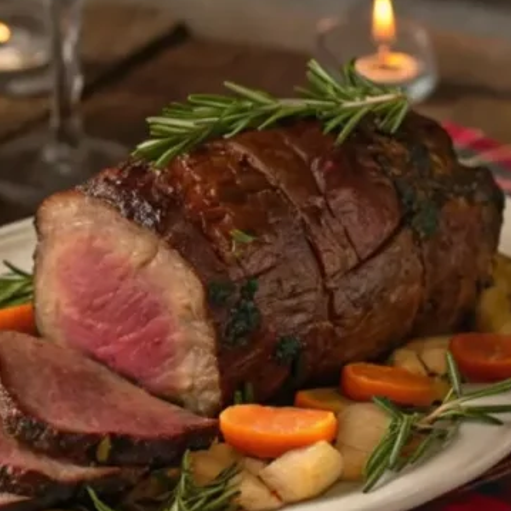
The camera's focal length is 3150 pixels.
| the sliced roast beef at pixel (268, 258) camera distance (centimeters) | 126 |
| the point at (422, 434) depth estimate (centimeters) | 126 |
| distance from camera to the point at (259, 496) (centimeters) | 122 |
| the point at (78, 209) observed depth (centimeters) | 127 |
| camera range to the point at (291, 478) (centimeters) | 122 |
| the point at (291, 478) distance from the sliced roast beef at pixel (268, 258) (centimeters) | 9 |
